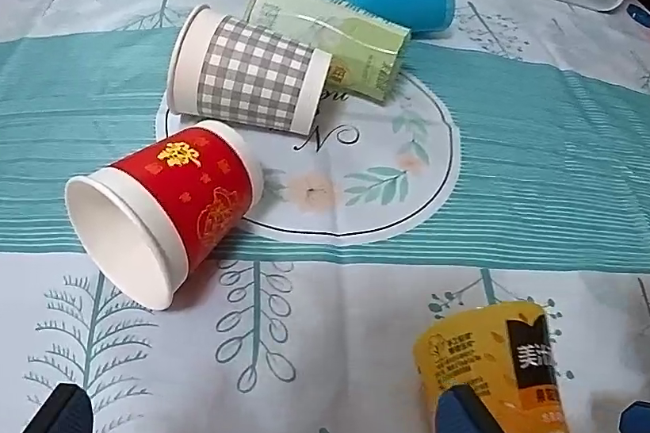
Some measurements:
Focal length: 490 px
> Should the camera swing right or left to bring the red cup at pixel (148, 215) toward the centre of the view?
left
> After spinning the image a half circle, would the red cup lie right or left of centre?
right
